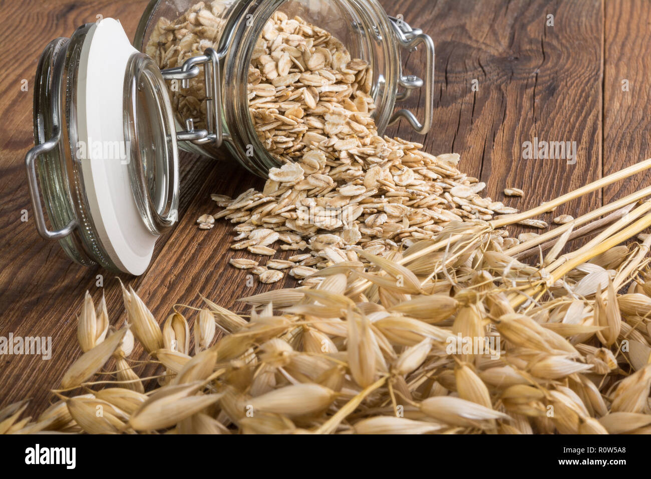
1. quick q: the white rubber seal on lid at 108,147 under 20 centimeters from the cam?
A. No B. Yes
A. No
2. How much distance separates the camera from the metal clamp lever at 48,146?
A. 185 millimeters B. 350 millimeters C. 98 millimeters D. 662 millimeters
B. 350 millimeters
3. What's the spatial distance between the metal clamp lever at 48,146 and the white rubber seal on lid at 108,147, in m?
0.023 meters.
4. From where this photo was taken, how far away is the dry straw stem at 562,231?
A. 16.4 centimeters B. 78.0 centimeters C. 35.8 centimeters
C. 35.8 centimeters
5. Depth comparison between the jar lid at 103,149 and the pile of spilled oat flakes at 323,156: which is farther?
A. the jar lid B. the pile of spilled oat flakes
B. the pile of spilled oat flakes
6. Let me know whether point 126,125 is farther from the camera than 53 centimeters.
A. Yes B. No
B. No
